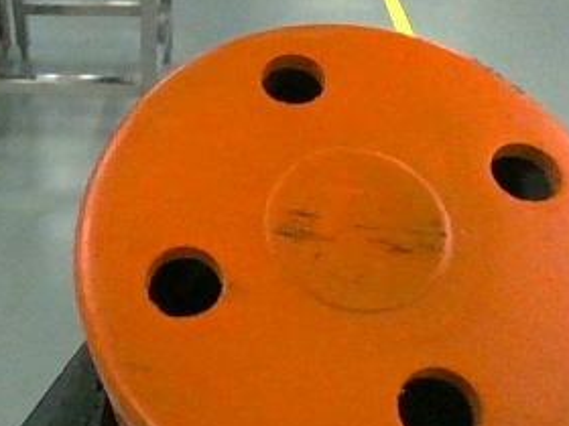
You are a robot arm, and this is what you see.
What's the depth of the orange cap at 358,270 in this frame? (in cm) -> around 6.6 cm
What's the depth of point 200,392 in this frame? (in cm) -> around 6.3 cm
What's the depth of point 338,266 in this frame? (in cm) -> around 6.5 cm
What's the depth of point 307,76 in this frame? (in cm) -> around 7.1 cm
What's the depth of point 511,388 in this frame? (in cm) -> around 6.7 cm
What's the depth of point 190,315 in this frame? (in cm) -> around 6.5 cm
